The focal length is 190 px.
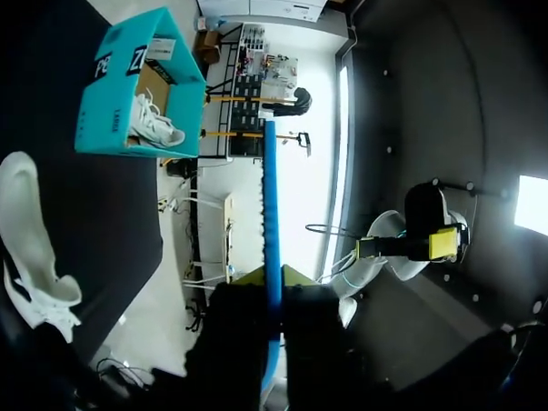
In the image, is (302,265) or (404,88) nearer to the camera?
(404,88)

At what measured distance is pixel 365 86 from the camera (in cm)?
269.7

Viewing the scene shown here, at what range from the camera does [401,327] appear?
2101mm

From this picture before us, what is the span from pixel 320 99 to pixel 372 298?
3.83 meters

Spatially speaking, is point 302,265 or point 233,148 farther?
point 302,265

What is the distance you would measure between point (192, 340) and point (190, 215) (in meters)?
2.30

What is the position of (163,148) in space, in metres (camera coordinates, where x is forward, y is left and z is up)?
(0.505, 0.345, 0.173)

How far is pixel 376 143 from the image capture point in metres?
2.95

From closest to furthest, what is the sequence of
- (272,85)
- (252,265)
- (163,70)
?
(163,70)
(272,85)
(252,265)

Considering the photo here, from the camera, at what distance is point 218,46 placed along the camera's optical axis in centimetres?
232.9

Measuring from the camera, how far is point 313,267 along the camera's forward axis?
3532 mm

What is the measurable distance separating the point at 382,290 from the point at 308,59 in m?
4.49

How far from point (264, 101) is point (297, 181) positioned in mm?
1417

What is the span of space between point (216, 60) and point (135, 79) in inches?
130.21

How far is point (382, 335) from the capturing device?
8.128 ft

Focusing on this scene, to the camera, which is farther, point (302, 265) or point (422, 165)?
point (302, 265)

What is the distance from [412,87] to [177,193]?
13.100 feet

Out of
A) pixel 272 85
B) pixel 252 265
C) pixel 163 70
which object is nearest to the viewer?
pixel 163 70

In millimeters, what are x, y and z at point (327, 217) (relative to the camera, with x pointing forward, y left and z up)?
(3358, -965, -225)

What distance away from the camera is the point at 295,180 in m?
3.17

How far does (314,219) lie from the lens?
10.944 feet

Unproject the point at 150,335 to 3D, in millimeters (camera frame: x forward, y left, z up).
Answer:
(1352, 1295, -1389)

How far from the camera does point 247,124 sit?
252.7cm
